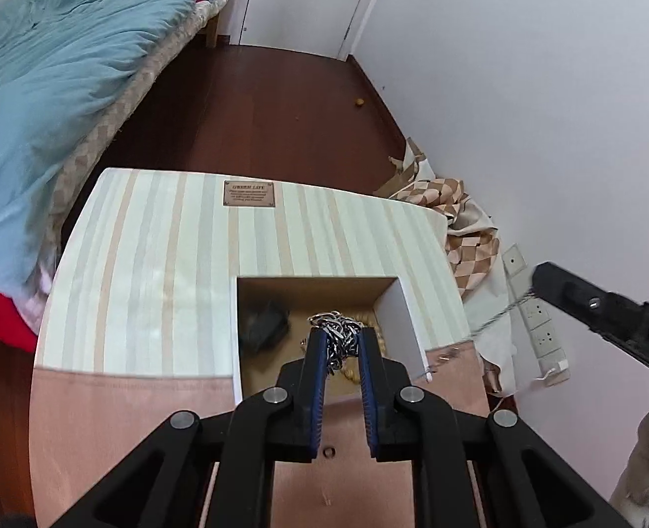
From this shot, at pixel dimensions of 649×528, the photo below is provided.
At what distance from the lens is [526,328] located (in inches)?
29.33

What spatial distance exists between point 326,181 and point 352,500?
1.10m

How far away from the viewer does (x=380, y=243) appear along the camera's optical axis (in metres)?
0.44

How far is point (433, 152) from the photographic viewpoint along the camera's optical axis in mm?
1183

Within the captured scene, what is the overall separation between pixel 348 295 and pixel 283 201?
0.18m

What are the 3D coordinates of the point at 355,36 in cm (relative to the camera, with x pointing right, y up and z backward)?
(21.7, 174.9, -185.9)

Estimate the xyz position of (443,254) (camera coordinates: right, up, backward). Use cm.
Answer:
(19.3, 1.5, -46.9)

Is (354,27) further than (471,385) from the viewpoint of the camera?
Yes

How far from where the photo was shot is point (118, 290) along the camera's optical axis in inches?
11.48

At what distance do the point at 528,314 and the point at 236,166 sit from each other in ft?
3.71

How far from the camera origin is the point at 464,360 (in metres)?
0.37

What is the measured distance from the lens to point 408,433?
0.07 meters

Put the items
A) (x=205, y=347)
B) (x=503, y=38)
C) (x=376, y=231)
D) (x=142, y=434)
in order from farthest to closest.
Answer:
1. (x=503, y=38)
2. (x=376, y=231)
3. (x=205, y=347)
4. (x=142, y=434)

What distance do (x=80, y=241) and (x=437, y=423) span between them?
42.6 centimetres

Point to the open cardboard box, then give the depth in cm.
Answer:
(309, 285), 30.6 cm

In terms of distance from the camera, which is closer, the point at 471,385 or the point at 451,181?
the point at 471,385

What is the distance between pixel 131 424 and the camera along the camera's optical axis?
0.23m

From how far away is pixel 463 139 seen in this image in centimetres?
100.5

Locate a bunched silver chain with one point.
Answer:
(336, 327)
